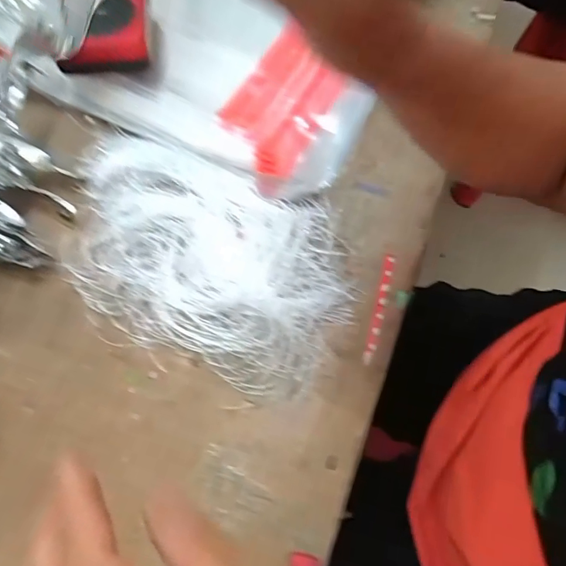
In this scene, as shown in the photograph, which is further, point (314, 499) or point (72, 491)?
point (314, 499)

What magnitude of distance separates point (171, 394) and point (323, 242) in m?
0.169

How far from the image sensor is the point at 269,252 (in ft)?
1.198

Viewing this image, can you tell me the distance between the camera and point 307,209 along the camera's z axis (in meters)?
0.389

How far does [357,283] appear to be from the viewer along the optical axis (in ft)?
1.183

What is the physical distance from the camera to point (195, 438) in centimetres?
31.4

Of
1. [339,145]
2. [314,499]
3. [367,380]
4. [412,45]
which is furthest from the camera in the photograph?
[339,145]

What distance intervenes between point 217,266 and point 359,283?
4.51 inches

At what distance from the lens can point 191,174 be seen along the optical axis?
40.4cm

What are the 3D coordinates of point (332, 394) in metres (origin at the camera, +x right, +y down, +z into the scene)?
(0.035, 0.079, 0.326)

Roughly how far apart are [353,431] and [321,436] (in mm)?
22

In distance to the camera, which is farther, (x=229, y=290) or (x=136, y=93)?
(x=136, y=93)

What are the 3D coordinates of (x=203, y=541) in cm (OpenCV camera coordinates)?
(-3.0, 9.8, 17.2)

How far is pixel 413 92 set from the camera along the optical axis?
0.231 meters

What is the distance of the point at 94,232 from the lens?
15.33 inches

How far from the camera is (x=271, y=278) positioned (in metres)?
0.355

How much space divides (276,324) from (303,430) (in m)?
0.079

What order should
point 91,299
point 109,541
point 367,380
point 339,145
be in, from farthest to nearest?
point 339,145
point 91,299
point 367,380
point 109,541

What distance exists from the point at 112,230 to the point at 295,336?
18.4cm

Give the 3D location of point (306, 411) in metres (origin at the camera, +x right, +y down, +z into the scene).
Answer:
(0.016, 0.091, 0.322)

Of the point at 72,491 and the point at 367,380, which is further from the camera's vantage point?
the point at 367,380

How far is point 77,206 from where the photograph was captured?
405 mm

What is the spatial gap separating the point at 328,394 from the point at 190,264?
149 millimetres
